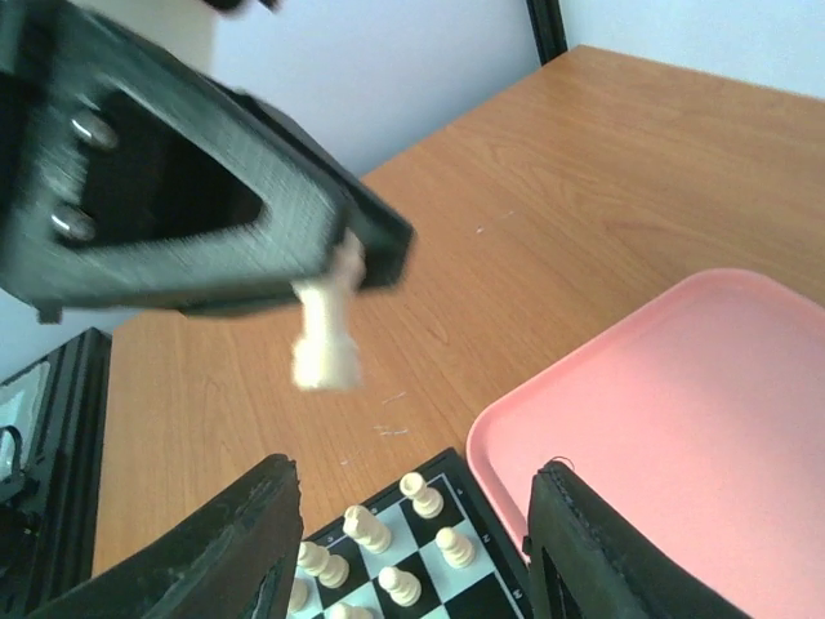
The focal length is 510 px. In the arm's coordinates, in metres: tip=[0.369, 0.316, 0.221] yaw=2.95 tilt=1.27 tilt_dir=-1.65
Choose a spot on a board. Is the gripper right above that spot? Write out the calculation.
Board: at (487, 587)
Where the gripper would land: below the image
Error right in the image ≈ -0.036 m
Error up in the image ≈ 0.041 m
Image right, in the arm's axes = (cos(yaw), sin(yaw)) = (cos(2.95), sin(2.95)) = (-0.982, 0.190)
Image up, in the arm's axes = (-sin(yaw), cos(yaw)) = (-0.190, -0.982)
Move = error right × image right + error up × image up = -0.036 × (-0.982, 0.190) + 0.041 × (-0.190, -0.982) = (0.028, -0.047) m
Goal = tip + move = (0.369, 0.316) + (0.028, -0.047) = (0.397, 0.269) m
Distance to move = √(0.028² + (-0.047)²) = 0.055 m
Lined up (within 0.02 m)? 0.055 ≥ 0.02, so no
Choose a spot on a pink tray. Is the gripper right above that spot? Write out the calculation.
Pink tray: at (686, 413)
Where the gripper would land: below the image
Error right in the image ≈ 0.087 m
Error up in the image ≈ 0.124 m
Image right, in the arm's axes = (cos(yaw), sin(yaw)) = (cos(2.95), sin(2.95)) = (-0.982, 0.190)
Image up, in the arm's axes = (-sin(yaw), cos(yaw)) = (-0.190, -0.982)
Move = error right × image right + error up × image up = 0.087 × (-0.982, 0.190) + 0.124 × (-0.190, -0.982) = (-0.109, -0.105) m
Goal = tip + move = (0.369, 0.316) + (-0.109, -0.105) = (0.260, 0.211) m
Distance to move = √((-0.109)² + (-0.105)²) = 0.151 m
Lined up (within 0.02 m)? 0.151 ≥ 0.02, so no
